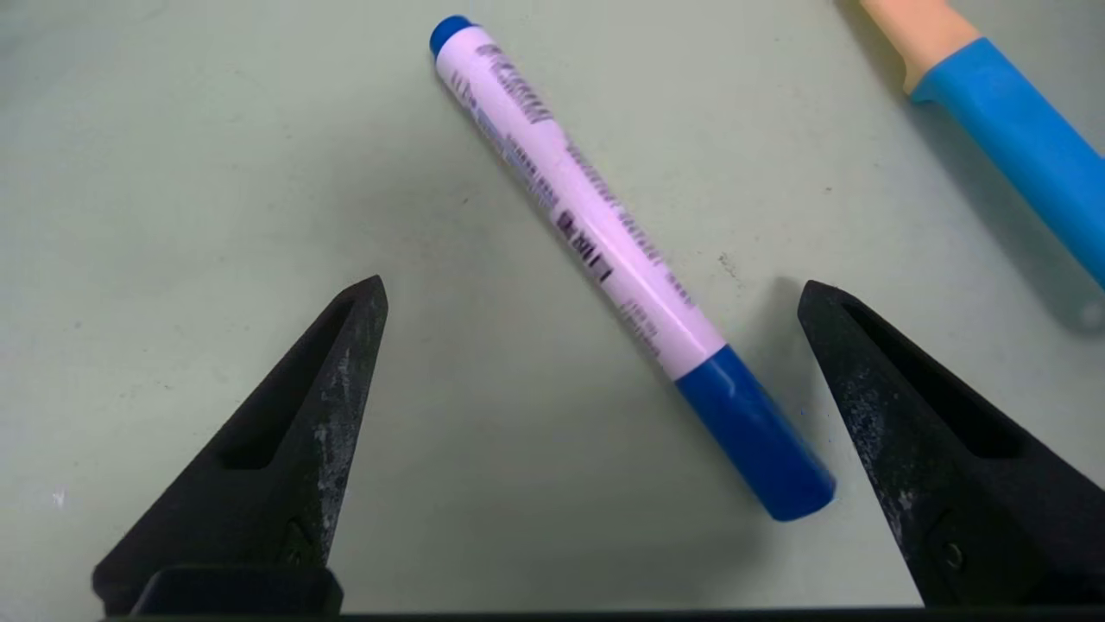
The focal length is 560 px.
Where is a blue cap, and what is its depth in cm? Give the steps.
Location: (788, 478)
Edges: (703, 363), (813, 511)
Size in the image = √((813 − 703)² + (511 − 363)²) = 184 px
Physical size ≈ 4.0 cm
Depth = focal length × physical size / size in the image = 560 × 4.0 / 184 = 12.2 cm
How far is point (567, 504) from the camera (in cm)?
13.8
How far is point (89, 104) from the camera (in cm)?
17.5
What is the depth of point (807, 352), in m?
0.13
